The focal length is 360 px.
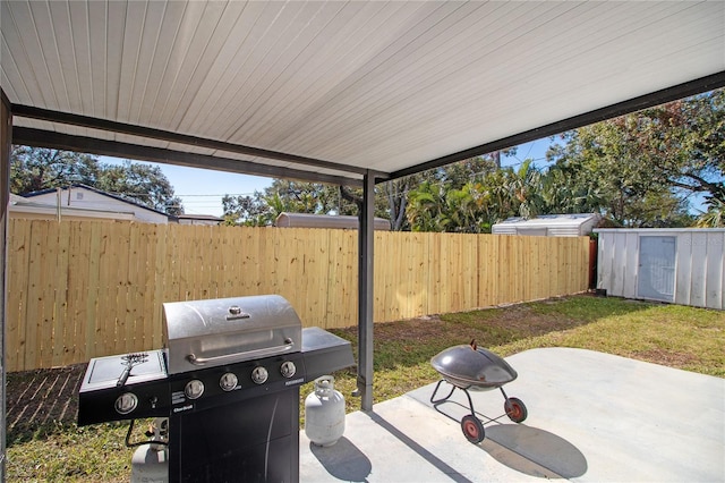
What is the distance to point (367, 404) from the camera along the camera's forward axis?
11.6 feet

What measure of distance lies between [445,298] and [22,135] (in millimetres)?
7373

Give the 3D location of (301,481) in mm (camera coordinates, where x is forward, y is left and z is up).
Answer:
(2508, 426, -1685)

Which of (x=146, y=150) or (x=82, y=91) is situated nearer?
(x=82, y=91)

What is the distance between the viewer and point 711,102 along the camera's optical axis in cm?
1205

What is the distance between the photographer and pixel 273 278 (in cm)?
573

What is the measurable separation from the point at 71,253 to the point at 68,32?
12.4ft

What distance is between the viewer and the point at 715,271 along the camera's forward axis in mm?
9070

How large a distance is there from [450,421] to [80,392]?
2933 mm

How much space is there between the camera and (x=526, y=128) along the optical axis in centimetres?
266

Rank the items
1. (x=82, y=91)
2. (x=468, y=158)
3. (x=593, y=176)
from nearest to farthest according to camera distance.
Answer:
(x=82, y=91), (x=468, y=158), (x=593, y=176)

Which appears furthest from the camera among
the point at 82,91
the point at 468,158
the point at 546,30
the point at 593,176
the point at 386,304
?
the point at 593,176

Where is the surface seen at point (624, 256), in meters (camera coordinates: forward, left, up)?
(10.80, -7.94, -0.46)

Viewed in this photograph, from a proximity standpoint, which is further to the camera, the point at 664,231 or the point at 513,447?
the point at 664,231

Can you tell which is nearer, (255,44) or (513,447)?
(255,44)

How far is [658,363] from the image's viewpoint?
5309 millimetres

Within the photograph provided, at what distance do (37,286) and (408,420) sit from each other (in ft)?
14.5

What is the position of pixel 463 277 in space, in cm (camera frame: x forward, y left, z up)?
(848, -241, -85)

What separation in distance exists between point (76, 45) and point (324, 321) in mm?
5301

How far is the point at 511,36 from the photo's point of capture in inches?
61.7

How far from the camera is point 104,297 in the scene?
4.49 metres

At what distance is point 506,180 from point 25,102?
1612 cm

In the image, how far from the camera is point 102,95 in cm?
205
